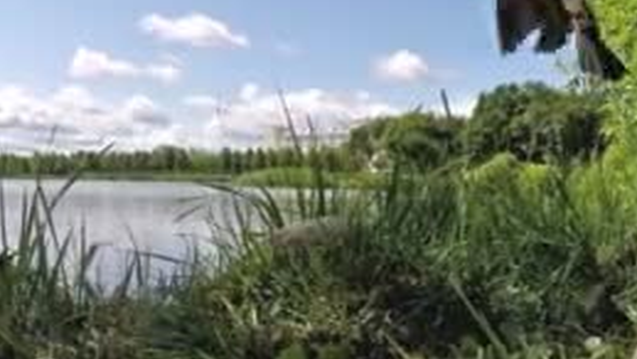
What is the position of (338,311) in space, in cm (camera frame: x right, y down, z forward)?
(5, 37, 277)

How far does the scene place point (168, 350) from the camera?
106 inches

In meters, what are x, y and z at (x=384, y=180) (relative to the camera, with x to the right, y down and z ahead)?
(0.23, 0.01, 3.58)

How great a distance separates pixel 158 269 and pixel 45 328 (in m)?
0.89

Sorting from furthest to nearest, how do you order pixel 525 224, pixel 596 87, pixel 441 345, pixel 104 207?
pixel 104 207 → pixel 596 87 → pixel 525 224 → pixel 441 345

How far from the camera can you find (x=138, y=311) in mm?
2894

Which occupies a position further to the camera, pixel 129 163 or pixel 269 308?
pixel 129 163

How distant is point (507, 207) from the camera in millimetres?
3446

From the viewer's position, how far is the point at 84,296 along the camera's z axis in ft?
10.0

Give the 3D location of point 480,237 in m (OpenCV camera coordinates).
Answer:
(0.51, 0.18, 3.22)

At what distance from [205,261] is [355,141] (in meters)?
0.86

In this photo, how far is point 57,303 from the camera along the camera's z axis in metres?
2.88

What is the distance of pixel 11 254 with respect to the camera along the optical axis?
2.99m

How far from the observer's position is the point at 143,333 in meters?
2.75

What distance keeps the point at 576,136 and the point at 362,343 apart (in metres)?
4.90

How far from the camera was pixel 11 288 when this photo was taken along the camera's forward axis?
280 cm

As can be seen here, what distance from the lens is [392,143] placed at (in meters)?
3.94

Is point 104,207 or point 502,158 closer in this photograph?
point 502,158

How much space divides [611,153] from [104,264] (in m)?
3.01

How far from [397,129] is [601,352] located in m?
2.00

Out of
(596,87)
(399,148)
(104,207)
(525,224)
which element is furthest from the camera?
(104,207)

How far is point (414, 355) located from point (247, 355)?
0.44 meters

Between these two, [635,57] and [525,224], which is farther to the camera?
[635,57]
